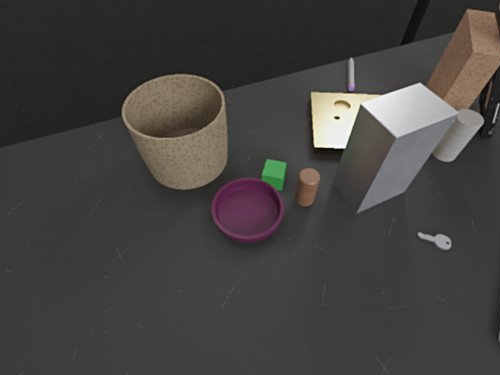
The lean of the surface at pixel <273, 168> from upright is 90 deg.
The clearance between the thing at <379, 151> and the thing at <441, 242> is 5.7 cm.
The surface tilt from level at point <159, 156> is 89 deg.
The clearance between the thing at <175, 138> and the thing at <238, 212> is 2.7 cm.
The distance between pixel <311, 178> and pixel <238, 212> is 10.3 cm.
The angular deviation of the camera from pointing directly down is 36 deg.
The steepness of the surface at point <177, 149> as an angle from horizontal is 89 deg.
